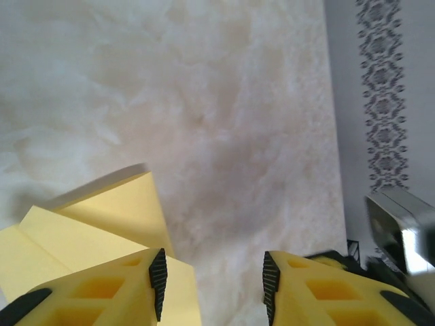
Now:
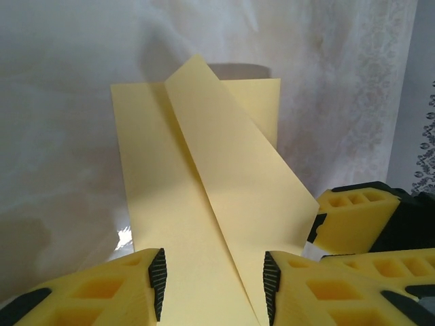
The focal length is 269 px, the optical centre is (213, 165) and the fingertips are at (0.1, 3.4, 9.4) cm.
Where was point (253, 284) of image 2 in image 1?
out of view
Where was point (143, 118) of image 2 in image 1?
[15, 252]
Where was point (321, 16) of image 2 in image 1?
[196, 99]
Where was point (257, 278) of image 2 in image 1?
out of view
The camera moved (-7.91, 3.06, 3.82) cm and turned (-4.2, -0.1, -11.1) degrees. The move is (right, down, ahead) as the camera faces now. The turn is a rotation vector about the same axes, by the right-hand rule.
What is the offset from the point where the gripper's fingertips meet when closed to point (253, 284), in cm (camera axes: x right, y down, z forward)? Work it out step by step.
Match in image 1: out of view, so can't triangulate
Depth by eye ≈ 16.9 cm
Right of the camera = (x - centre x) * depth / focal length = (253 - 213) * 16.9 / 269 = 2.5 cm
Down from the camera = (y - centre y) * depth / focal length = (284 - 165) * 16.9 / 269 = 7.5 cm
Offset = (right, down, depth) - fingertips = (2.5, 7.5, 16.9) - (0.1, 3.4, 9.4) = (2.4, 4.1, 7.5) cm
Between the fingers? no
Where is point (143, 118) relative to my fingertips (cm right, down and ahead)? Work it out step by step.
Match in image 1: (15, 252)
Lens distortion: small
With the camera's turn undone = (15, 252) rotated by (4.2, 0.1, 11.1) degrees = (8, 192)
Disparity in x = 8 - 143 = -135 px
Pixels from centre = 8 - 213 = -205 px
Depth = (focal length * move right - pixels from centre * move ahead) / disparity = (269 * (-7.91) - (-205) * 3.82) / (-135) = (-2127.79 - (-783.1)) / (-135) = -1344.69 / (-135) = 10.0 cm
Right of the camera = (x - centre x) * depth / focal length = (143 - 213) * 10.0 / 269 = -2.6 cm
Down from the camera = (y - centre y) * depth / focal length = (118 - 165) * 10.0 / 269 = -1.7 cm
Offset = (right, down, depth) - fingertips = (-2.6, -1.7, 10.0) - (0.1, 3.4, 9.4) = (-2.7, -5.1, 0.6) cm
Between the fingers? no
